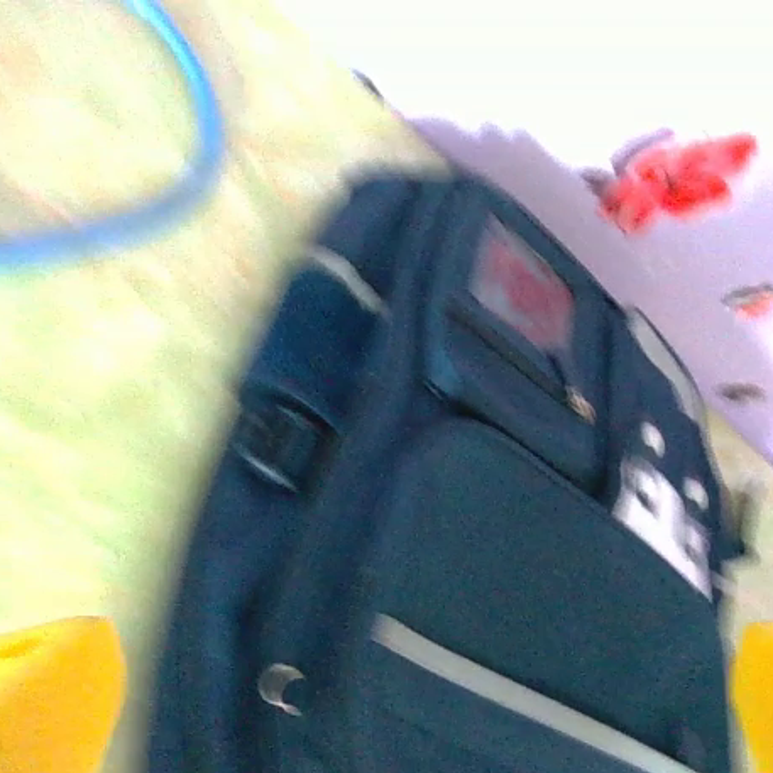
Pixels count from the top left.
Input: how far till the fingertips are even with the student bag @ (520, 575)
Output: 5.9 inches
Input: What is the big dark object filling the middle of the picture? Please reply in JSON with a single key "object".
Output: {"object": "backpack"}
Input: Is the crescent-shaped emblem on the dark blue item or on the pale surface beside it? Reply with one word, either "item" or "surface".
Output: item
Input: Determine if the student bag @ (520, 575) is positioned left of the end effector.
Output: no
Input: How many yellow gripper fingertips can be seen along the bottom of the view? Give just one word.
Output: Two
